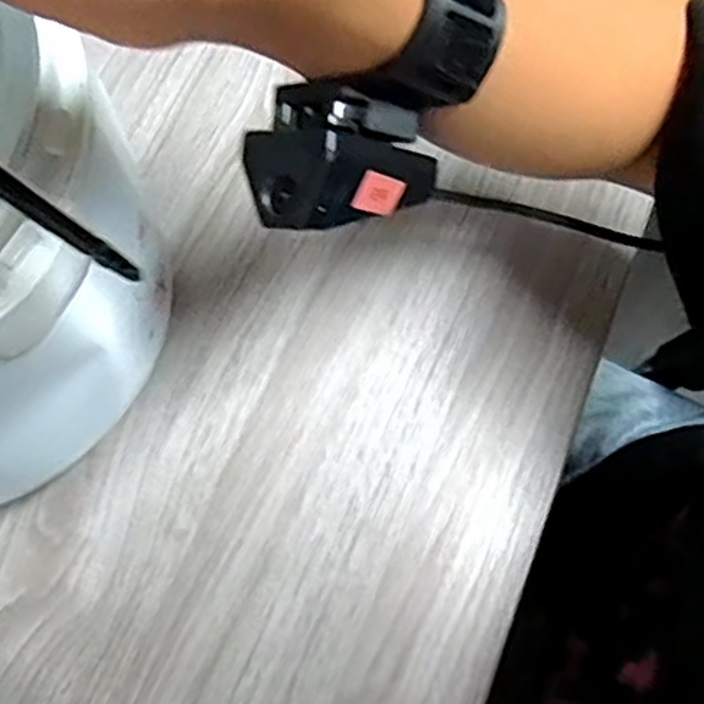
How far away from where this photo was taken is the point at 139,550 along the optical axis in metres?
0.384

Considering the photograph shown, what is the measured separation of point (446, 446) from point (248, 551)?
0.347ft

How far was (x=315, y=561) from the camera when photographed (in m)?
0.383

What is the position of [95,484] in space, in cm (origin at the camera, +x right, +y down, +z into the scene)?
(-12.2, 6.2, 39.3)

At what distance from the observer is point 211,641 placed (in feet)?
1.226

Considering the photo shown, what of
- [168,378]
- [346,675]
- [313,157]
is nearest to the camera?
[313,157]

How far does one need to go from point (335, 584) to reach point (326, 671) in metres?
0.036

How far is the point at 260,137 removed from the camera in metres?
0.235

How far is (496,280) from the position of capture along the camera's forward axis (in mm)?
429

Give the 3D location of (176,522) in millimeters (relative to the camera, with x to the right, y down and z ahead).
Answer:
(-82, 79, 388)

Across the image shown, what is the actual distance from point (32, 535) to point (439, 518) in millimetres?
190

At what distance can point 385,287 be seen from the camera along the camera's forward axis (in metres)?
0.424

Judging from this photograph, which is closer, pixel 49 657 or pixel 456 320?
pixel 49 657

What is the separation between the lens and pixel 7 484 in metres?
0.356

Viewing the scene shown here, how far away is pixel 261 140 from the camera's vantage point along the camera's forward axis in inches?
9.24

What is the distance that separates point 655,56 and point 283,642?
11.18 inches

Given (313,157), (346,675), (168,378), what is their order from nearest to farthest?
1. (313,157)
2. (346,675)
3. (168,378)

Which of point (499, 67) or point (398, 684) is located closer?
point (499, 67)

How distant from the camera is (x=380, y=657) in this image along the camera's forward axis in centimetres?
37.1

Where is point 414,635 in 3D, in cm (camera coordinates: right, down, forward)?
(2.8, 12.5, 37.5)

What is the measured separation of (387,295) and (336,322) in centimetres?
3.0

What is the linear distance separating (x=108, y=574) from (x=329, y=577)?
0.101 meters
